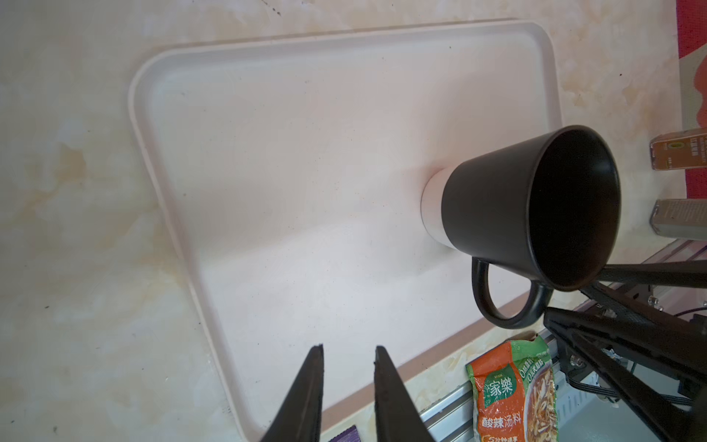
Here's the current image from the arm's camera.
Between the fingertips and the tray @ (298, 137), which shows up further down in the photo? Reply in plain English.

The fingertips are further down in the photo.

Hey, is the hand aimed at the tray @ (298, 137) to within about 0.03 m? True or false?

False.

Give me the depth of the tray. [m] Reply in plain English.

The camera depth at the tray is 0.185 m.

